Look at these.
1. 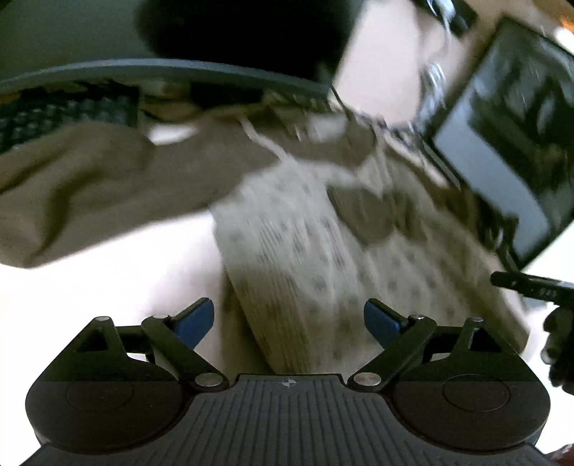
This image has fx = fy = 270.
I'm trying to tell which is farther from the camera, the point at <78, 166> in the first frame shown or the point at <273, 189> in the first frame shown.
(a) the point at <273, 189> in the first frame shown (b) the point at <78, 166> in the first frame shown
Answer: a
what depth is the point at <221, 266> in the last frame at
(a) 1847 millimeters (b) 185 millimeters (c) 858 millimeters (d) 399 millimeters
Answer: b
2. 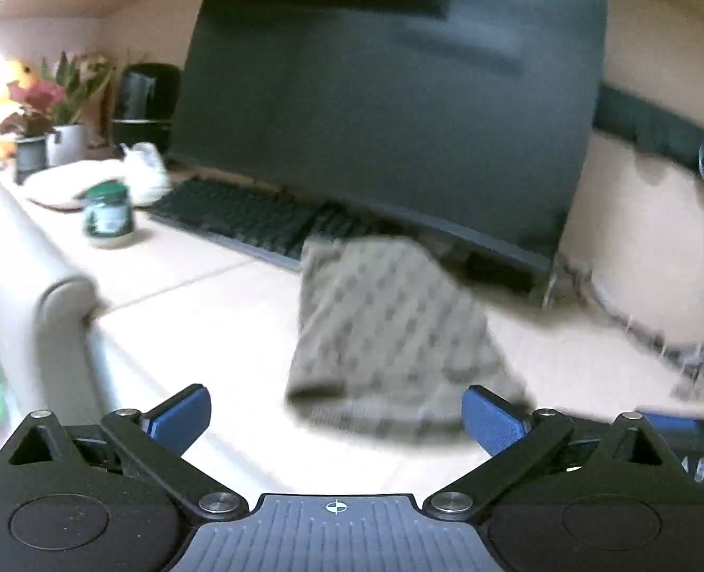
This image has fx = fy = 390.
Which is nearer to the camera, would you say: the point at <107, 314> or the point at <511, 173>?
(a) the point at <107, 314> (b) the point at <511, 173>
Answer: a
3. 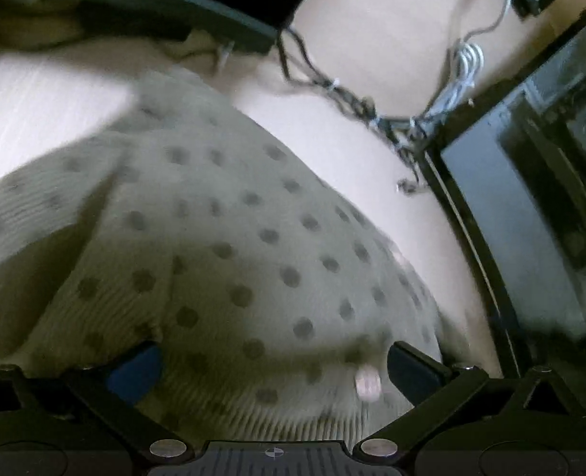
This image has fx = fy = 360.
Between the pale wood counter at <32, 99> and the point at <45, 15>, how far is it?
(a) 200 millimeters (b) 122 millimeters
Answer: b
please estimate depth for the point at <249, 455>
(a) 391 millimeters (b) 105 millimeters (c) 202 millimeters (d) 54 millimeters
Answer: d
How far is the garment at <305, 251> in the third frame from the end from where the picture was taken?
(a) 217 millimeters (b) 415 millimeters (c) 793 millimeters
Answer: a
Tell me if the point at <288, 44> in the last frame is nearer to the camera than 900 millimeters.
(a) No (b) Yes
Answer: b
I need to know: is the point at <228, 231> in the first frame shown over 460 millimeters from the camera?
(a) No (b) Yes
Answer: a
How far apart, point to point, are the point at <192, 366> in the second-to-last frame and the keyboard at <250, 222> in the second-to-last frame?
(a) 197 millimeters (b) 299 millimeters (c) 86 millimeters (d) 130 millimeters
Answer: b
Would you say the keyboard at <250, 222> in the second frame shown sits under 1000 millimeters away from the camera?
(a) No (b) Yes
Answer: b
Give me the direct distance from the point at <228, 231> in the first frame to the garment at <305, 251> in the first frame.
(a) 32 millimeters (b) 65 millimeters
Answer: b
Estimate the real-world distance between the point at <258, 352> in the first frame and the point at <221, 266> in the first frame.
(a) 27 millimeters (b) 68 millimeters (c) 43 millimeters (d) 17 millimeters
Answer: b
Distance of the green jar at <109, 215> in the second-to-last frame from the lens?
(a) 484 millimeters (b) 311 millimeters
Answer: a
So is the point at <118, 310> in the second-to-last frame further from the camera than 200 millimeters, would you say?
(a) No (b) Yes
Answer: b
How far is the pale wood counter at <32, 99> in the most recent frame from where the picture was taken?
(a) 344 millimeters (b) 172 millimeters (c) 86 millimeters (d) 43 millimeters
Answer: b
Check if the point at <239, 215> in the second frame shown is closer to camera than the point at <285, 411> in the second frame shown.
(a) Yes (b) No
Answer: b
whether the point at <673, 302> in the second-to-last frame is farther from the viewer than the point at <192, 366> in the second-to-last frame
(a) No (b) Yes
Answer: b
